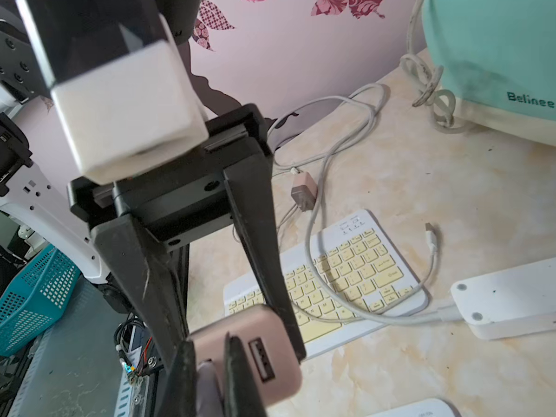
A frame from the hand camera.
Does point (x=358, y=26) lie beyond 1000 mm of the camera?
nope
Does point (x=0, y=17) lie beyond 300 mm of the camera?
nope
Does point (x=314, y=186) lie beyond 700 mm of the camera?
nope
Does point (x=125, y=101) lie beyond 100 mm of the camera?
nope
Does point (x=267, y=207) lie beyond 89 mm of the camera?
yep
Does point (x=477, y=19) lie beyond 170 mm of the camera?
yep
